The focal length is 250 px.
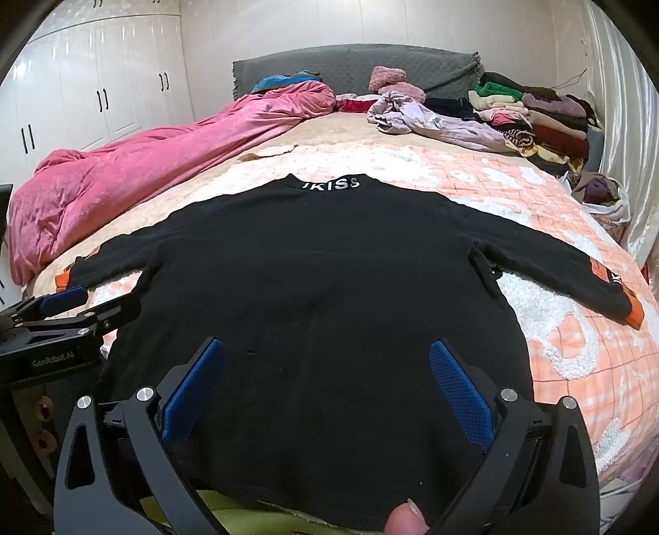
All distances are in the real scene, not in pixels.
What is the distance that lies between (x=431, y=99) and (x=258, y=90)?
1.367 m

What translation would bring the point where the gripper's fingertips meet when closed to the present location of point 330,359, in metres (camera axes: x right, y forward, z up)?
(0.001, 0.057, -0.031)

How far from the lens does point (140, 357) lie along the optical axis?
0.193 meters

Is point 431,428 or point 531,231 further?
point 531,231

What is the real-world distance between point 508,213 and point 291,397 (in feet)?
1.371

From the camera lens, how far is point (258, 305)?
0.746 ft

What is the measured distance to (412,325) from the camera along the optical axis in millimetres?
199

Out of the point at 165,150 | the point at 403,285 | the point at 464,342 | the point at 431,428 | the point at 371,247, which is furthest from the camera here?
the point at 165,150

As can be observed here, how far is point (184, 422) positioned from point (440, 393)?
164 millimetres

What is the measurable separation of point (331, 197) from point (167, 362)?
1.018ft

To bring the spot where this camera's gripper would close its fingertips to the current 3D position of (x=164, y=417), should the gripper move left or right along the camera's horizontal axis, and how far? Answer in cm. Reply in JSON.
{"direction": "left", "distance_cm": 5.1}

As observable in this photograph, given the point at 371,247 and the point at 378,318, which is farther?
the point at 371,247

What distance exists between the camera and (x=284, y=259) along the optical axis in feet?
0.893

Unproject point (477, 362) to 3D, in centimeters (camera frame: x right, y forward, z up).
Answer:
(11.8, 16.4, -7.2)

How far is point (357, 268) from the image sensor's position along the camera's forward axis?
9.98 inches

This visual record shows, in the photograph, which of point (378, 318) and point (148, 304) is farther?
point (148, 304)

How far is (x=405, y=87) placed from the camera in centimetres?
135.9

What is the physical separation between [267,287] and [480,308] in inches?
8.05

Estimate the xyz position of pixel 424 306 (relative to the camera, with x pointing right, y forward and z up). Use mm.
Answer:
(86, 212, -32)

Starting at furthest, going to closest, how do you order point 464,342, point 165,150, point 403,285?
point 165,150 > point 403,285 > point 464,342

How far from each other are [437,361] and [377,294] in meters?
0.123

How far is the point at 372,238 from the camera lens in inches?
11.57

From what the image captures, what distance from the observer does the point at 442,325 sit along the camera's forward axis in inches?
7.68

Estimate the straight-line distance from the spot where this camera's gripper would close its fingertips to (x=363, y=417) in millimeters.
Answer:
71

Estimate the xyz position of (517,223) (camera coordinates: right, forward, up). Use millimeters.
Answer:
(293, 305, 73)

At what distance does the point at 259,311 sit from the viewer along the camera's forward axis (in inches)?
8.78

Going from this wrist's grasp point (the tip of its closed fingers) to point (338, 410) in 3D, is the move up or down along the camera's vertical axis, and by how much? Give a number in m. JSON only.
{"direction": "down", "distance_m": 0.061}
